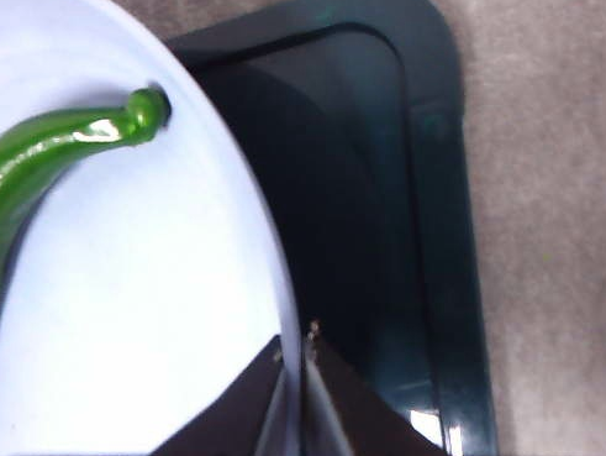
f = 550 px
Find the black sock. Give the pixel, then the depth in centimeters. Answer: I'd need a view that shows the black sock, and this one doesn't.
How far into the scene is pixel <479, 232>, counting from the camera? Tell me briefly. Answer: About 13.9 cm from the camera.
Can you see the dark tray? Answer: yes
